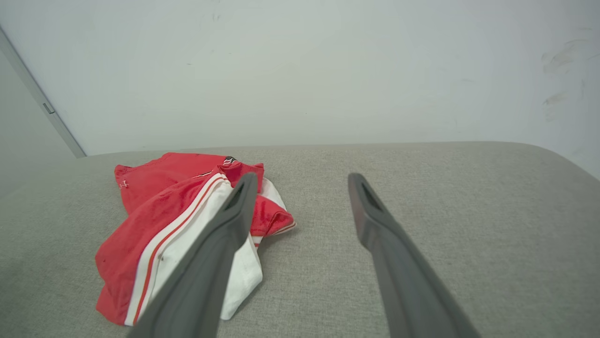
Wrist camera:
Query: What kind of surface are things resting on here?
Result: They are resting on a flat grey surface with a fabric-like texture.
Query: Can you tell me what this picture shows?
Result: A crumpled red and white piece of clothing lies on a grey surface in front of a pale wall, with two dark gripper fingers reaching in from the bottom.
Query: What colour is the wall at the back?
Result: The wall at the back is white.
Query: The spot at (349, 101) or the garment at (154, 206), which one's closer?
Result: The garment at (154, 206).
